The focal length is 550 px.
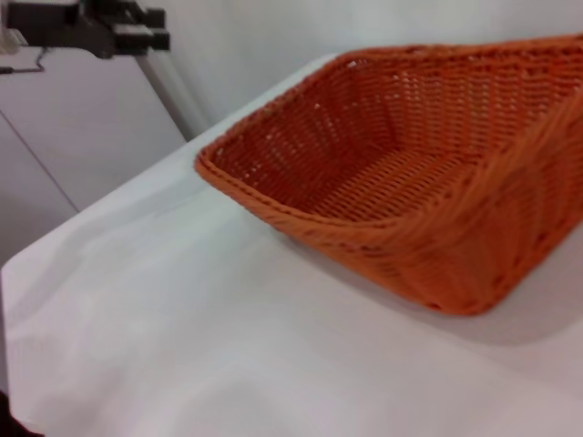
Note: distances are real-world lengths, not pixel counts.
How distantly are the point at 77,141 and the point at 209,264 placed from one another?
1.253 m

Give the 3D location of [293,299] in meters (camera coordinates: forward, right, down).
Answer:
(0.401, -0.003, 0.058)

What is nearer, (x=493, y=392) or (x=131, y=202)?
(x=493, y=392)

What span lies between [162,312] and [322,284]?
15.5 centimetres

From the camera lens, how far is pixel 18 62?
1.447m

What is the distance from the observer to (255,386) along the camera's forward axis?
34.7 cm

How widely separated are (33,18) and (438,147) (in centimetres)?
38.1

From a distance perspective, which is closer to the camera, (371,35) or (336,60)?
(336,60)

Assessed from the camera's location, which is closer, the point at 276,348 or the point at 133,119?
the point at 276,348

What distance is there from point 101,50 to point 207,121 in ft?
3.567

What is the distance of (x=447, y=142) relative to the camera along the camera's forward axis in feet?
1.459

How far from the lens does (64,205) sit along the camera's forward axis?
1.655m

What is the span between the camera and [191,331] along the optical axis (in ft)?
1.409

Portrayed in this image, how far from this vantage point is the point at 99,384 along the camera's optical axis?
428 mm

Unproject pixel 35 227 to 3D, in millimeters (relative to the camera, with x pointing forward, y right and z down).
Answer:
(1649, -777, 20)

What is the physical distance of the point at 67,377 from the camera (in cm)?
45.8

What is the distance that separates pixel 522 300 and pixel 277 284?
18.5 centimetres

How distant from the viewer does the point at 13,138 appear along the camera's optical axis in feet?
5.015

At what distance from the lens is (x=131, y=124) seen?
1639 mm

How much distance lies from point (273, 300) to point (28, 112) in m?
1.358

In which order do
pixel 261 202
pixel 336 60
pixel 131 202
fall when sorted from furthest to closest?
pixel 131 202 > pixel 336 60 > pixel 261 202

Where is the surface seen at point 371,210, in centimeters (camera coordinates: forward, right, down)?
(42.9, 5.8, -0.8)

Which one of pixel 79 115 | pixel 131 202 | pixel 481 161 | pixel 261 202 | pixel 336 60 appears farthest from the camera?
pixel 79 115
